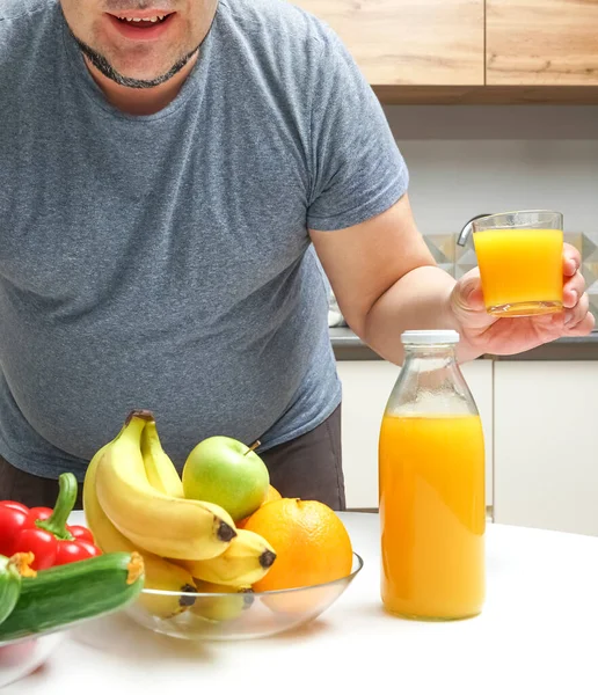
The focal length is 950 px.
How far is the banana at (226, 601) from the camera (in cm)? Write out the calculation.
Opposite edges: (198, 592), (253, 600)
Real size ≈ 3.8 cm
Size in pixels = √((253 − 198)² + (600 − 592)²) = 56 px
Depth = focal length × real size / size in pixels = 950 × 3.8 / 56 = 64.5 cm
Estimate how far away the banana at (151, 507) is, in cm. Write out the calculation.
Opposite edges: (117, 435), (218, 556)
Real size ≈ 11.1 cm
Size in pixels = √((218 − 117)² + (556 − 435)²) = 158 px
Depth = focal length × real size / size in pixels = 950 × 11.1 / 158 = 66.7 cm
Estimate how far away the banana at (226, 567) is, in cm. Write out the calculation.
Opposite edges: (196, 579), (263, 538)
Real size ≈ 5.4 cm
Size in pixels = √((263 − 196)² + (579 − 538)²) = 79 px
Depth = focal length × real size / size in pixels = 950 × 5.4 / 79 = 64.9 cm
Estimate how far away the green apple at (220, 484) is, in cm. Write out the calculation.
Opposite edges: (187, 457), (267, 496)
Real size ≈ 6.7 cm
Size in pixels = √((267 − 187)² + (496 − 457)²) = 89 px
Depth = focal length × real size / size in pixels = 950 × 6.7 / 89 = 71.5 cm
